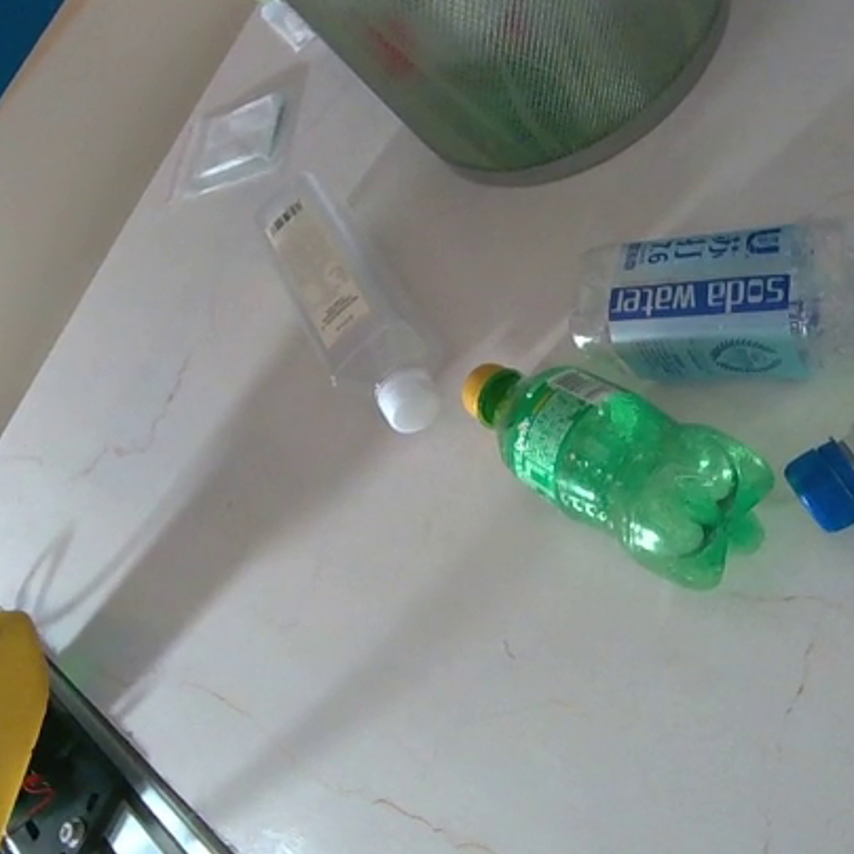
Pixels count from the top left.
Input: Scanning the image from right to left, is the blue cap seen at (829, 480) passed before the green bottle seen at (673, 487)?
(1) no
(2) yes
Output: (2) yes
Input: With x increasing to the right across the image, is the x-coordinate of the green bottle seen at (673, 487) greater than that of the blue cap seen at (829, 480)?
(1) yes
(2) no
Output: (2) no
Input: If I poke the blue-capped bottle seen at (781, 301) on its right side, will it slide toward the centre of the photo?
(1) yes
(2) no
Output: (1) yes
